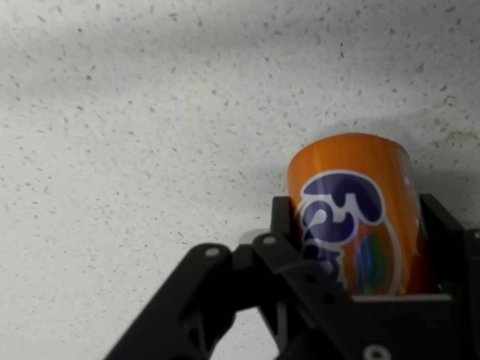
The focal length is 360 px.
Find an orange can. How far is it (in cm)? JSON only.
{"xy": [352, 193], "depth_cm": 13.9}
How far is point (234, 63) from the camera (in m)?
0.174
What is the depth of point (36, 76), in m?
0.185
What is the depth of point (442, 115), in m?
0.183
